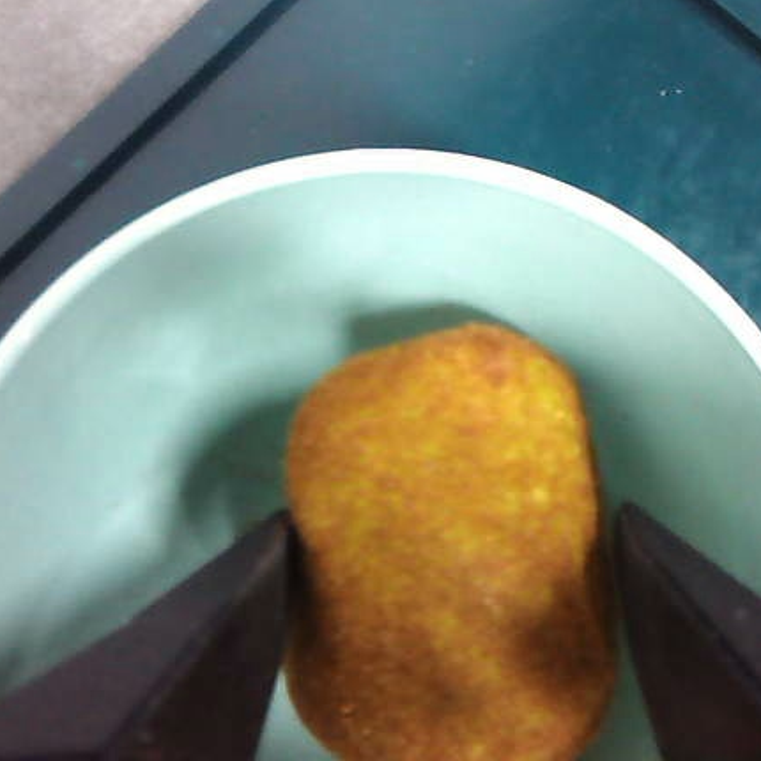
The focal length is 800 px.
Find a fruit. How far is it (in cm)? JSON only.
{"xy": [445, 531], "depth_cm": 10.8}
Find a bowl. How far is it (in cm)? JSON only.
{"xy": [110, 445], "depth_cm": 13.3}
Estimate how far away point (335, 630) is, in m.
0.11
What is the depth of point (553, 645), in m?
0.11
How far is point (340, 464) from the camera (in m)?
0.11
